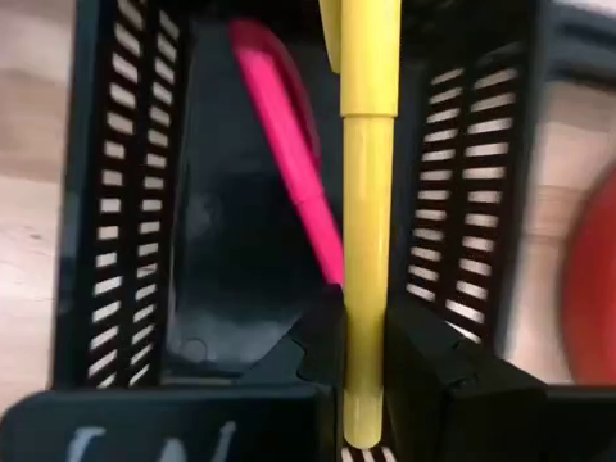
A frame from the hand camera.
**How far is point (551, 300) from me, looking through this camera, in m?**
~0.167 m

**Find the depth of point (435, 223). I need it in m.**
~0.141 m

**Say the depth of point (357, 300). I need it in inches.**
~3.4 in

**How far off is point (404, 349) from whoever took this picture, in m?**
~0.076 m

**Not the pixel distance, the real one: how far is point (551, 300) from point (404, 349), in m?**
~0.124 m

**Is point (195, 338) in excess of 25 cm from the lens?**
no

